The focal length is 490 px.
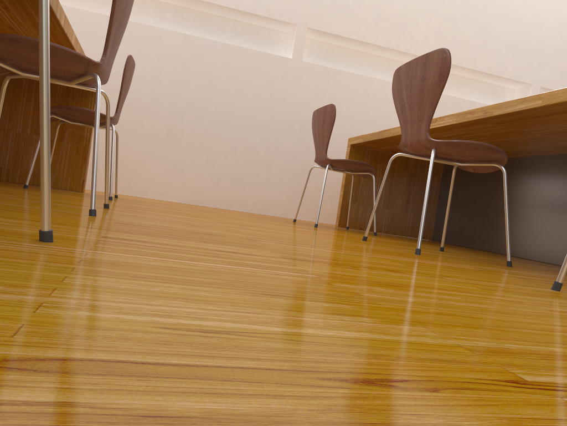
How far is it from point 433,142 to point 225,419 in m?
1.60

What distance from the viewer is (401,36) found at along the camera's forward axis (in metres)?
3.97

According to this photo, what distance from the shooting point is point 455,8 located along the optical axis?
4.09m

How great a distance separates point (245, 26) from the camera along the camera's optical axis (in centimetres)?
386

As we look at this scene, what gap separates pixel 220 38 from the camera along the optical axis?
3812 mm

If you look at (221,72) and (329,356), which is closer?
(329,356)

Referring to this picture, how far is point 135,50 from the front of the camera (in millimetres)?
3444

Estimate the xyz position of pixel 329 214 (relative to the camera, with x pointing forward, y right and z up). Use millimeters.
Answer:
(3893, 362, -11)

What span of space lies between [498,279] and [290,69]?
294 centimetres

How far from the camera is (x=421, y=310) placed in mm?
554

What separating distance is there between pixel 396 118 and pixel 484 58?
98 cm

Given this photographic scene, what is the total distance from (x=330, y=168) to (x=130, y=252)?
7.34ft

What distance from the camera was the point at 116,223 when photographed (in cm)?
110

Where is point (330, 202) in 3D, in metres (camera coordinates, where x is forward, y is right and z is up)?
(3.89, 0.37, 0.08)

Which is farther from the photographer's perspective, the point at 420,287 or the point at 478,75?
the point at 478,75

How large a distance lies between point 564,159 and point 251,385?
8.71ft

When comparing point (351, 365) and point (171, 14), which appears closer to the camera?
point (351, 365)

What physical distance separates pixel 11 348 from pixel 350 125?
378cm

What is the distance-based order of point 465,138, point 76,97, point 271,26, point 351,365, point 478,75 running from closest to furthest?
point 351,365
point 465,138
point 76,97
point 271,26
point 478,75

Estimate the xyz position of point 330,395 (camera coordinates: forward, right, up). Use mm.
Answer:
(258, 25, -96)

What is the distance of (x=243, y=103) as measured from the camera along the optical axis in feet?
12.0

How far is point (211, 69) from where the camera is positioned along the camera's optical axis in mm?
3591

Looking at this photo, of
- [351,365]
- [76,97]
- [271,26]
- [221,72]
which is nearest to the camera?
[351,365]
